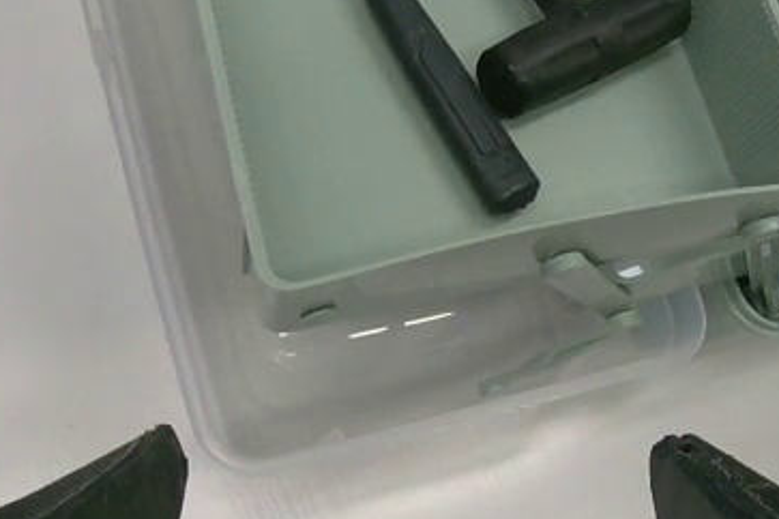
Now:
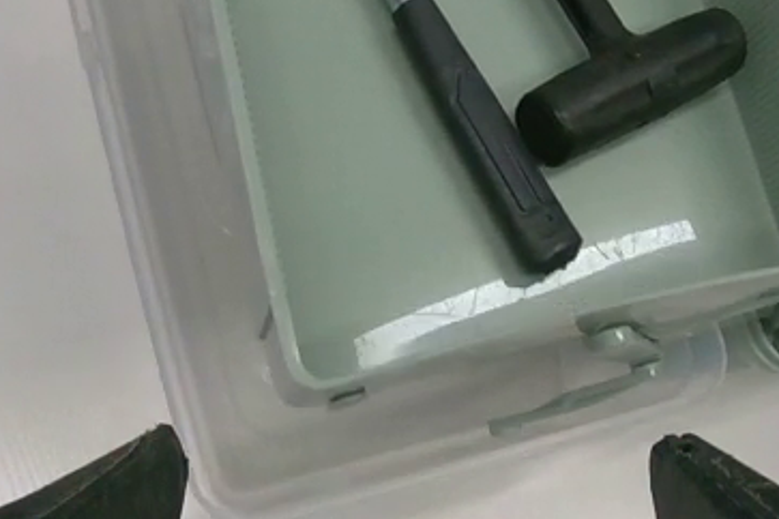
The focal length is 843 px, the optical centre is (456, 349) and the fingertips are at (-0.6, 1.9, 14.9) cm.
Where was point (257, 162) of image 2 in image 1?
[231, 100]
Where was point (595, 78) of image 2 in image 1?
[546, 34]
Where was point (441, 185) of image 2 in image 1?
[408, 136]
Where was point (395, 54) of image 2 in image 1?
[366, 24]
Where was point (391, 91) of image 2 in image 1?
[362, 55]
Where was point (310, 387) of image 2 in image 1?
[279, 289]
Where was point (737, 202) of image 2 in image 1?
[692, 151]
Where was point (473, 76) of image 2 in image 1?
[434, 37]
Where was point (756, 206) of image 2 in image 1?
[710, 154]
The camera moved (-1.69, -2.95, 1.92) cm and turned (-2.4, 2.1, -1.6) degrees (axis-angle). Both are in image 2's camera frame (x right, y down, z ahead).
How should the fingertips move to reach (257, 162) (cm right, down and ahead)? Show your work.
Match in image 1: (231, 100)
Lens distortion: small
Corrected for the turn = (231, 100) rotated by (2.4, -2.1, 1.6) degrees = (202, 51)
Shift in y = 51 − 162 = -111 px
Pixels from centre = 51 − 349 = -298 px
Depth = (focal length × move down − pixels from centre × move ahead) / shift = (843 × (-2.95) − (-298) × 1.92) / (-111) = (-2486.85 − (-572.16)) / (-111) = -1914.69 / (-111) = 17.2 cm
Right of the camera = (x − centre x) × depth / focal length = (257 − 456) × 17.2 / 843 = -4.1 cm
Down from the camera = (y − centre y) × depth / focal length = (162 − 349) × 17.2 / 843 = -3.8 cm
Offset = (right, down, depth) − fingertips = (-4.1, -3.8, 17.2) − (-0.6, 1.9, 14.9) = (-3.5, -5.7, 2.3) cm
Between the fingers? no
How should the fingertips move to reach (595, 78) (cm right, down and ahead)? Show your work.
Match in image 1: (546, 34)
Lens distortion: small
Corrected for the turn = (546, 34) rotated by (2.4, -2.1, 1.6) degrees = (525, -3)
Shift in y = -3 − 78 = -81 px
Pixels from centre = -3 − 349 = -352 px
Depth = (focal length × move down − pixels from centre × move ahead) / shift = (843 × (-2.95) − (-352) × 1.92) / (-81) = (-2486.85 − (-675.84)) / (-81) = -1811.01 / (-81) = 22.4 cm
Right of the camera = (x − centre x) × depth / focal length = (595 − 456) × 22.4 / 843 = 3.7 cm
Down from the camera = (y − centre y) × depth / focal length = (78 − 349) × 22.4 / 843 = -7.2 cm
Offset = (right, down, depth) − fingertips = (3.7, -7.2, 22.4) − (-0.6, 1.9, 14.9) = (4.3, -9.1, 7.5) cm
Between the fingers? no
